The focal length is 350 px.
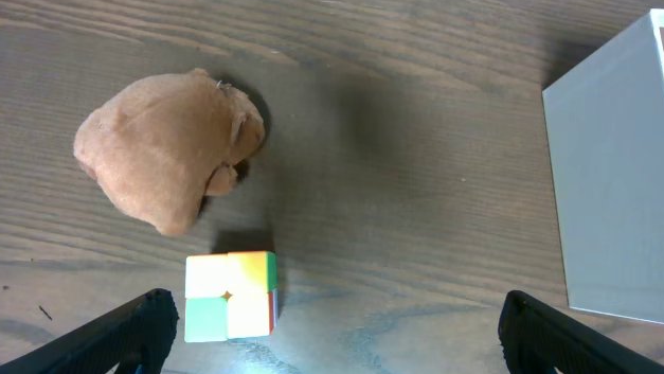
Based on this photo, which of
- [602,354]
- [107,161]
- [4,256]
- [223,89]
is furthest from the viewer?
[4,256]

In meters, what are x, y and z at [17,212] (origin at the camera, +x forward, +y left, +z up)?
(0.256, 0.236, -0.019)

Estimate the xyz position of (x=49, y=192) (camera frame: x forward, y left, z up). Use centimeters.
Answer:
(26.1, 21.6, -0.4)

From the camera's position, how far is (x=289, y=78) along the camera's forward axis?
293 mm

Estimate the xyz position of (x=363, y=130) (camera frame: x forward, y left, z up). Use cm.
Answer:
(28.6, -2.6, 4.7)

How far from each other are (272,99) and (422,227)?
16.1cm

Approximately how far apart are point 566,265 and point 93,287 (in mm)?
358

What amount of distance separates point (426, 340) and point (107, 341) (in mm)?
229

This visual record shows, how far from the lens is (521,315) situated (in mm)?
83

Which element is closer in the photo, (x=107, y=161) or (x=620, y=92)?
(x=107, y=161)

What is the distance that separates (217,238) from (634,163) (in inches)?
11.06

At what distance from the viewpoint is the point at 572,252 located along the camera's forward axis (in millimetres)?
261

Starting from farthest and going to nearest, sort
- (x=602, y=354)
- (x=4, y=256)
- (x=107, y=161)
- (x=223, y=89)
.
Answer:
(x=4, y=256) > (x=223, y=89) > (x=107, y=161) > (x=602, y=354)

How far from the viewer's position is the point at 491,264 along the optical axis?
0.267 meters

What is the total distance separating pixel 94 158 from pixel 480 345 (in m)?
0.285

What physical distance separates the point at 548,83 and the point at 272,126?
0.813 feet

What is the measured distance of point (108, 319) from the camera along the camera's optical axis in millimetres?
77

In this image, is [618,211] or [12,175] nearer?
[618,211]

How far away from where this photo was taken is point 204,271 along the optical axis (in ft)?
0.675

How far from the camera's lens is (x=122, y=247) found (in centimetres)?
25.5

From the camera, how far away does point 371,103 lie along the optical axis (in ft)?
0.957

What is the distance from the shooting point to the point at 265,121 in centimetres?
28.3

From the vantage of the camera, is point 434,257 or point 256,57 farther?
point 256,57
